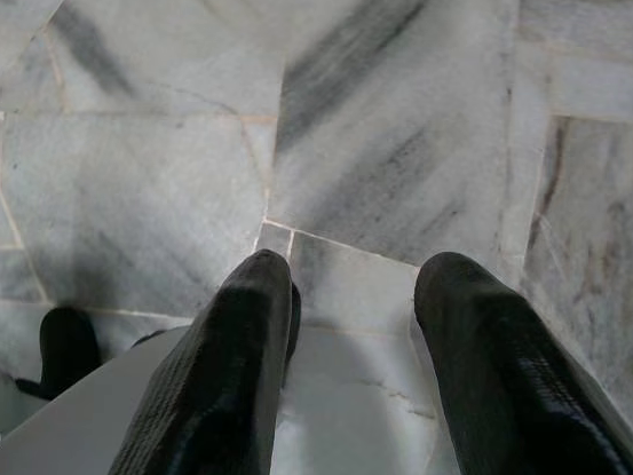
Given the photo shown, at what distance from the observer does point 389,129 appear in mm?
656

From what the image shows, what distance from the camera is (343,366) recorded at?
64.2cm

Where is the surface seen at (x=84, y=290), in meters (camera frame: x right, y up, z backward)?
(-0.323, -0.073, -0.642)

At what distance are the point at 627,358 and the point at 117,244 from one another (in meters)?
0.738

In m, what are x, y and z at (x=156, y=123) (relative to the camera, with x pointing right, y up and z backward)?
(-0.225, 0.161, -0.653)

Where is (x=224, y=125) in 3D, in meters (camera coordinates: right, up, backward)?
(-0.129, 0.157, -0.653)

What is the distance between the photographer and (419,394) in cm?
64.4

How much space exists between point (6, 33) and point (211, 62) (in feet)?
0.966

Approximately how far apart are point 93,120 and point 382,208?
16.74 inches

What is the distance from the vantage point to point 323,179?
0.652 metres

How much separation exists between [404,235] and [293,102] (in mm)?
243

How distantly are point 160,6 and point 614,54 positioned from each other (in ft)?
2.143

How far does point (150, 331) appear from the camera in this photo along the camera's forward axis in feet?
2.096

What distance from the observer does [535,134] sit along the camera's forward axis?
665 millimetres

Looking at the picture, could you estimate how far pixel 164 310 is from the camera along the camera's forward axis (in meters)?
0.640

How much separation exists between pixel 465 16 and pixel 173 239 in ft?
1.701

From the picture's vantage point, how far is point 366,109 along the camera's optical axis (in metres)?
0.657

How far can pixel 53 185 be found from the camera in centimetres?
64.9
